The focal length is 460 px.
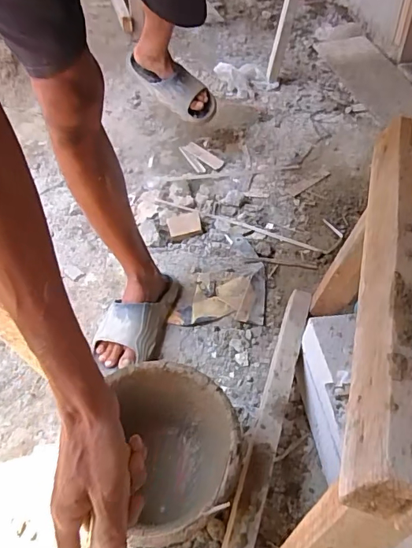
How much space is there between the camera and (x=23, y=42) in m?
0.583

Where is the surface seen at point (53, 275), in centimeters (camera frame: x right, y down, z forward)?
(-13.3, 0.1, 40.7)

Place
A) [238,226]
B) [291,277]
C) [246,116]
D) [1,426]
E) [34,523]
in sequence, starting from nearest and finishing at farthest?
[34,523]
[1,426]
[291,277]
[238,226]
[246,116]

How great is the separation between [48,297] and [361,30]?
211.4cm

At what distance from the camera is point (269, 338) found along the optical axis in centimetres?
98.0

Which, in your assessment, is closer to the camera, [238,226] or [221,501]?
[221,501]

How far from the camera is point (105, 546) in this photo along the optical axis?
0.384m

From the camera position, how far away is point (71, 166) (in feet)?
2.469

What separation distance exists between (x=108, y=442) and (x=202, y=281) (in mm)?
714

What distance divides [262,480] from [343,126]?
1292 millimetres

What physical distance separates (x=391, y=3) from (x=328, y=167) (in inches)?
36.11

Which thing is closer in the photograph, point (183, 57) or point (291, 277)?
point (291, 277)

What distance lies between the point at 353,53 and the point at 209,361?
5.210 feet

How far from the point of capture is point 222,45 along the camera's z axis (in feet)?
6.770

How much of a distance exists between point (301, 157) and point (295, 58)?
0.700 metres

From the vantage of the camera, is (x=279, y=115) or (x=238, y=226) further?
(x=279, y=115)

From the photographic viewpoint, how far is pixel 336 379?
718 millimetres

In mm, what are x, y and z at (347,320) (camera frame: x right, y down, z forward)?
(251, 81, 802)

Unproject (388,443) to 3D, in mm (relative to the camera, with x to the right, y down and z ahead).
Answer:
(110, 102, 271)

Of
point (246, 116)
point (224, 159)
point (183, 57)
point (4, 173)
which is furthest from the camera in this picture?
point (183, 57)

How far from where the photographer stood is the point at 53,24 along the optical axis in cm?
58.4

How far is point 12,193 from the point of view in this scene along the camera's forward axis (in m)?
0.390

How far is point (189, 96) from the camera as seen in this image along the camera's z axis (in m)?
1.304
